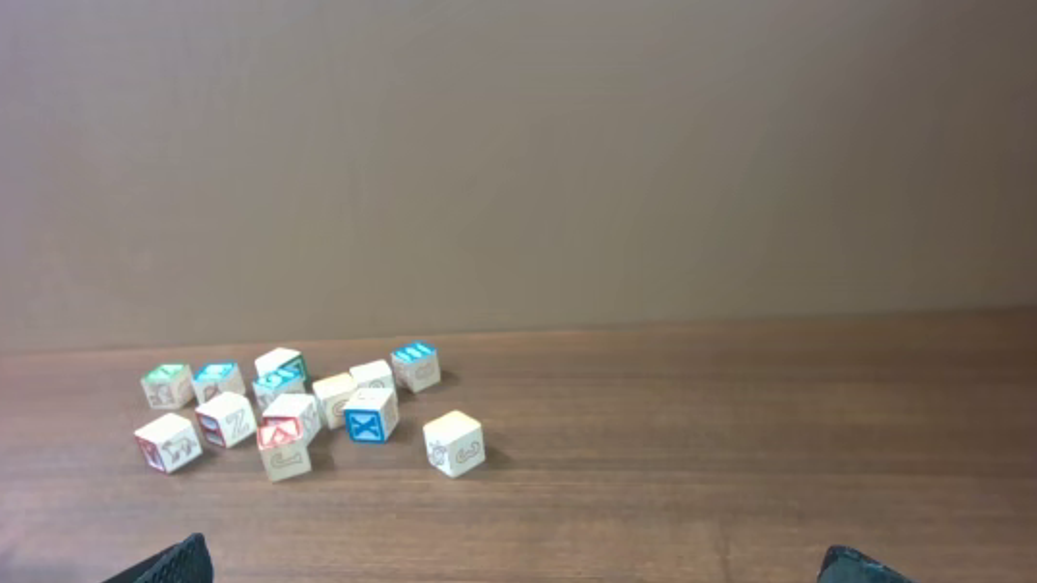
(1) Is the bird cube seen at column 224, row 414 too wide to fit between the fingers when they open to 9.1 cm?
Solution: no
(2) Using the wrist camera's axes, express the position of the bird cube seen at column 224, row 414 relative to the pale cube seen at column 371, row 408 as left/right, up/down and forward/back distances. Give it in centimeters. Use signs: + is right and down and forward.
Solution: (-11.5, +0.6, +1.6)
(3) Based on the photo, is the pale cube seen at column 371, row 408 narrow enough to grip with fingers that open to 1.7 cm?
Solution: no
